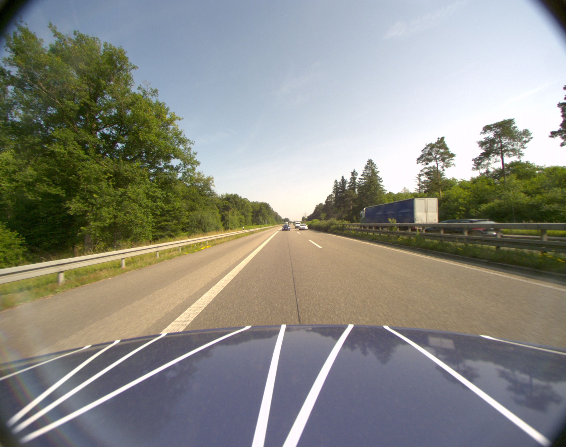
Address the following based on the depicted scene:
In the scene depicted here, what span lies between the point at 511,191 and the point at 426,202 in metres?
20.0

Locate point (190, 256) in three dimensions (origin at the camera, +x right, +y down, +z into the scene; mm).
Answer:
(-5222, 1726, 11131)

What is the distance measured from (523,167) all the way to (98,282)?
71.0 m

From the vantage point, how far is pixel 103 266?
6441 mm

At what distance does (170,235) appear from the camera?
2804 centimetres

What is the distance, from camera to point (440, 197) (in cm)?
1962

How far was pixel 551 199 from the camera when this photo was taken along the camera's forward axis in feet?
83.2

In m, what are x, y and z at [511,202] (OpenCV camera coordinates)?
(31.85, -3.19, 27.83)

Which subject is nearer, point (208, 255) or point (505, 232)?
point (505, 232)

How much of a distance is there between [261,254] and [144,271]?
5.30 metres

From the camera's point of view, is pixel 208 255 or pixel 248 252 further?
pixel 248 252

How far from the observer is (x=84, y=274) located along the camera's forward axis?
6790mm

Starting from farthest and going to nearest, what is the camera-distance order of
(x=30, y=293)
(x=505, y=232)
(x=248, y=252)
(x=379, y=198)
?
1. (x=379, y=198)
2. (x=248, y=252)
3. (x=505, y=232)
4. (x=30, y=293)

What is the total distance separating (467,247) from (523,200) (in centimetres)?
3249

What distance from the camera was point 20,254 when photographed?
42.9 feet

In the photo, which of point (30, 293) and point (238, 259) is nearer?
point (30, 293)

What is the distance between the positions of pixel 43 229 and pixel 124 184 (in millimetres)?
12999

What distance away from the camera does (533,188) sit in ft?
96.0

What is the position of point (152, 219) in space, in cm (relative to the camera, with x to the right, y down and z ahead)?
(-1081, -51, 1633)

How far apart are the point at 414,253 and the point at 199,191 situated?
5290cm

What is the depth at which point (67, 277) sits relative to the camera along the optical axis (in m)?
6.29

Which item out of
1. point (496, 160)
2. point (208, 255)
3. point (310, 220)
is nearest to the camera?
point (208, 255)

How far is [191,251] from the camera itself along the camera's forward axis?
1208 cm
